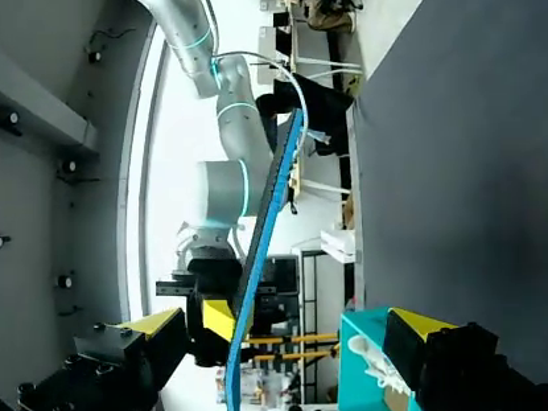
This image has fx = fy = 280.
| z offset the surface at (165, 103) from the surface at (361, 42) | 2.2 ft |
| dist the surface at (520, 271) to the surface at (227, 7) | 15.3 ft |
| the surface at (336, 124) or the surface at (227, 7) farther away | the surface at (227, 7) |
| the surface at (336, 124) → the surface at (361, 42) length | 4.3 ft |
| the surface at (520, 271)/the surface at (116, 13) farther from lens | the surface at (116, 13) |
